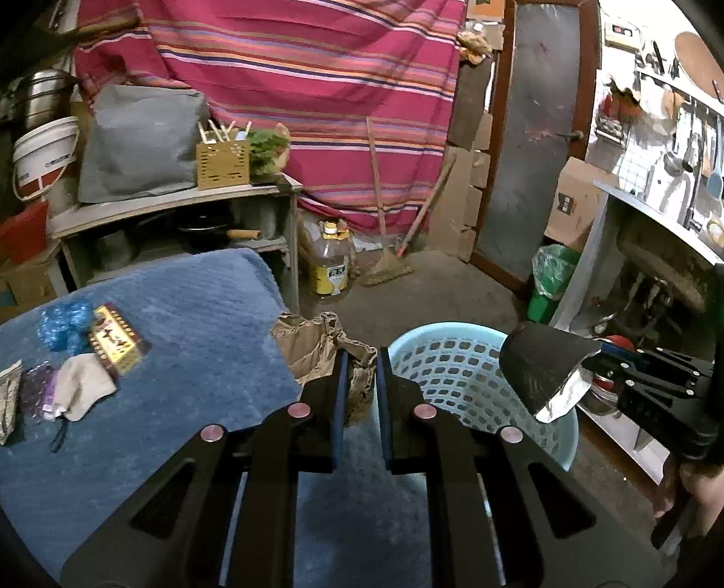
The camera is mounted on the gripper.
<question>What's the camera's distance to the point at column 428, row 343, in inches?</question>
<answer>13.8</answer>
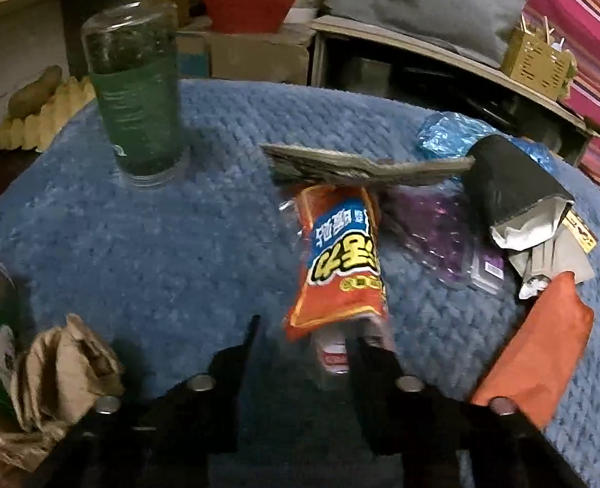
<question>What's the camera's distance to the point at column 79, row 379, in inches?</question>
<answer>3.3</answer>
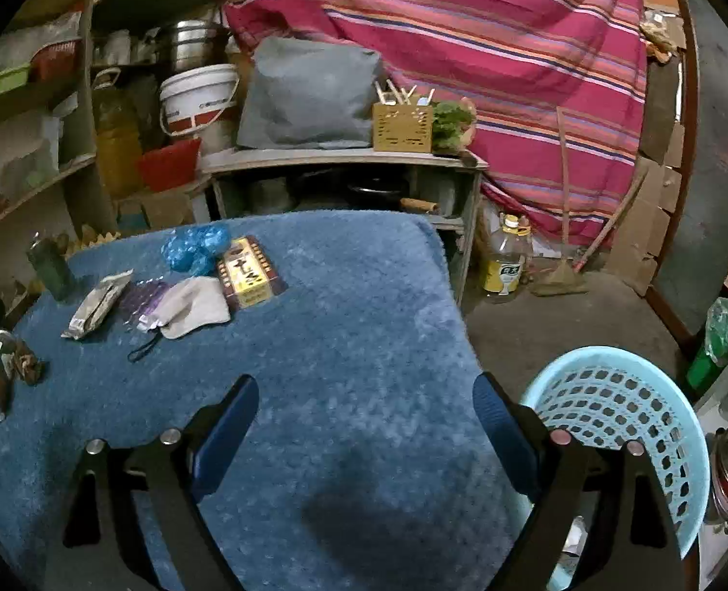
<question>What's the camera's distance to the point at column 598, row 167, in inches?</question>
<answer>37.4</answer>
